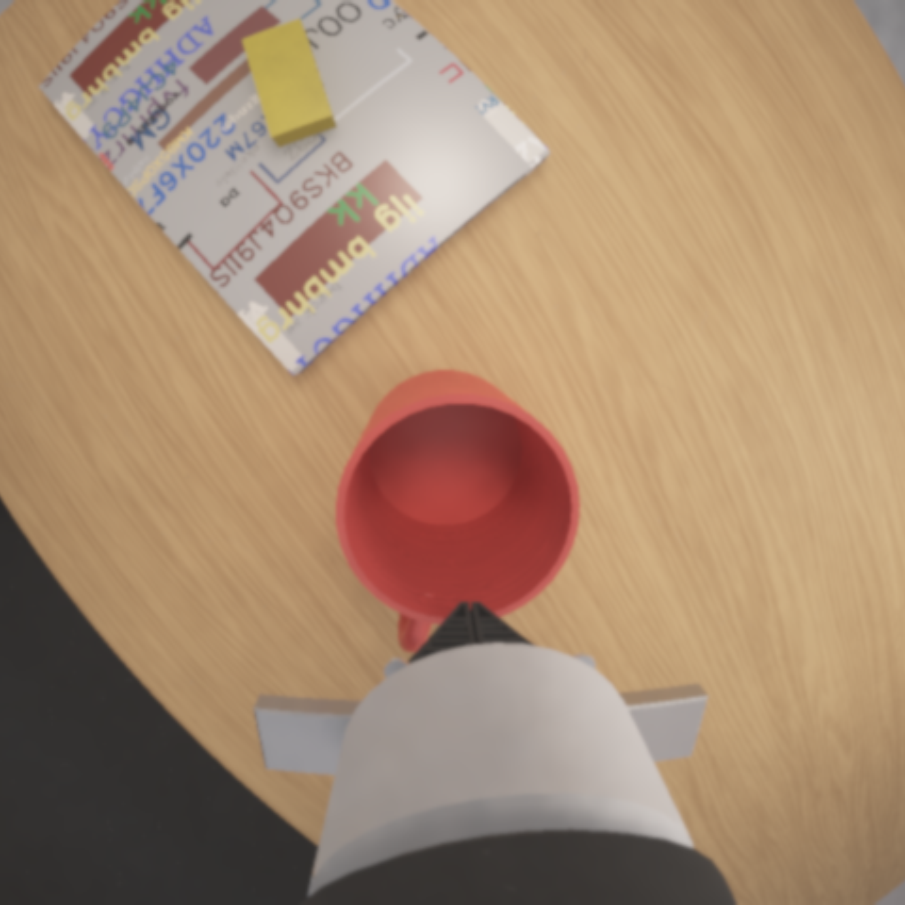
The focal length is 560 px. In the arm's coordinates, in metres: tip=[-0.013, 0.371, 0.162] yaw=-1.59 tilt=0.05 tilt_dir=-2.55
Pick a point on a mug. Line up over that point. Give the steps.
Mug: at (455, 502)
Spot straight below the gripper: (447, 485)
Gap right in the image ≈ 0.004 m
Gap up in the image ≈ -0.009 m
Image right, in the arm's axes = (cos(yaw), sin(yaw)) = (cos(-1.59), sin(-1.59)) = (-0.019, -1.000)
Image up, in the arm's axes = (-sin(yaw), cos(yaw)) = (1.000, -0.019)
Move = gap right × image right + gap up × image up = 0.004 × (-0.019, -1.000) + (-0.009) × (1.000, -0.019) = (-0.009, -0.004) m
Goal = tip + move = (-0.013, 0.371) + (-0.009, -0.004) = (-0.022, 0.367) m
Length of the move = √((-0.009)² + (-0.004)²) = 0.010 m
Lined up to begin with (within 0.02 m)? 0.010 < 0.02, so yes
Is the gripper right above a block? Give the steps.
Block: at (289, 83)
Spot straight below the gripper: (447, 485)
Gap right in the image ≈ -0.075 m
Gap up in the image ≈ 0.204 m
Image right, in the arm's axes = (cos(yaw), sin(yaw)) = (cos(-1.59), sin(-1.59)) = (-0.019, -1.000)
Image up, in the arm's axes = (-sin(yaw), cos(yaw)) = (1.000, -0.019)
Move = gap right × image right + gap up × image up = -0.075 × (-0.019, -1.000) + 0.204 × (1.000, -0.019) = (0.205, 0.071) m
Goal = tip + move = (-0.013, 0.371) + (0.205, 0.071) = (0.192, 0.442) m
Length of the move = √(0.205² + 0.071²) = 0.217 m
Lined up (within 0.02 m)? 0.217 ≥ 0.02, so no
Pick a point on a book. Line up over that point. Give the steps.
Book: at (312, 193)
Spot straight below the gripper: (447, 485)
Gap right in the image ≈ -0.066 m
Gap up in the image ≈ 0.150 m
Image right, in the arm's axes = (cos(yaw), sin(yaw)) = (cos(-1.59), sin(-1.59)) = (-0.019, -1.000)
Image up, in the arm's axes = (-sin(yaw), cos(yaw)) = (1.000, -0.019)
Move = gap right × image right + gap up × image up = -0.066 × (-0.019, -1.000) + 0.150 × (1.000, -0.019) = (0.151, 0.063) m
Goal = tip + move = (-0.013, 0.371) + (0.151, 0.063) = (0.138, 0.434) m
Length of the move = √(0.151² + 0.063²) = 0.164 m
Lined up to begin with (within 0.02 m)? 0.164 ≥ 0.02, so no
